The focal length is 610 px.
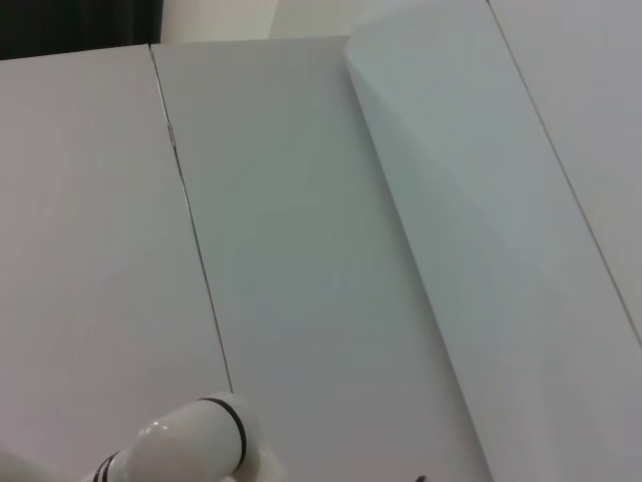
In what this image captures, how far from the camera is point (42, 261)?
922 millimetres

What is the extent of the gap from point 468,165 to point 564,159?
0.183 meters

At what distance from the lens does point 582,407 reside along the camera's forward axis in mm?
775

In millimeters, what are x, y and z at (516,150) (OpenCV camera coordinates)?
(252, -124, 817)

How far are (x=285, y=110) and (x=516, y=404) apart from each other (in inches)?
25.65

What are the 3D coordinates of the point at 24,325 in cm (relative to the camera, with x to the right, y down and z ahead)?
(-43.7, 12.0, 88.5)

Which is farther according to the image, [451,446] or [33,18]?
[33,18]

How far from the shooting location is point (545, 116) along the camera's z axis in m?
0.767

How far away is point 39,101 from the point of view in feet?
3.278

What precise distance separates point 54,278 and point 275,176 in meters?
0.400

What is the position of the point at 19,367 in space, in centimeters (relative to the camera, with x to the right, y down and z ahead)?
(-43.5, 17.5, 86.5)

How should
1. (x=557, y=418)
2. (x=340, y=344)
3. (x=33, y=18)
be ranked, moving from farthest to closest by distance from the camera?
(x=33, y=18) → (x=340, y=344) → (x=557, y=418)

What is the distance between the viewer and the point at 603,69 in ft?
2.237

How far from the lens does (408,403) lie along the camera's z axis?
1019 millimetres

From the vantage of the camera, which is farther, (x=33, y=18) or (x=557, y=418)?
(x=33, y=18)

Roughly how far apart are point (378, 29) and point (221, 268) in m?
0.512

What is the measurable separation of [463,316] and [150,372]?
1.620ft

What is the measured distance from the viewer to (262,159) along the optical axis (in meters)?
1.097

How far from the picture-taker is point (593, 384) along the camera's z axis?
0.751 metres

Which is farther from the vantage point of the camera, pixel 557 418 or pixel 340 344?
pixel 340 344

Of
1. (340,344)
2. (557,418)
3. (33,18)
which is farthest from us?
(33,18)

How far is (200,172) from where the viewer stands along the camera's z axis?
1.049 metres

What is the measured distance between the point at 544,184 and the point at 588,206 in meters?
0.074
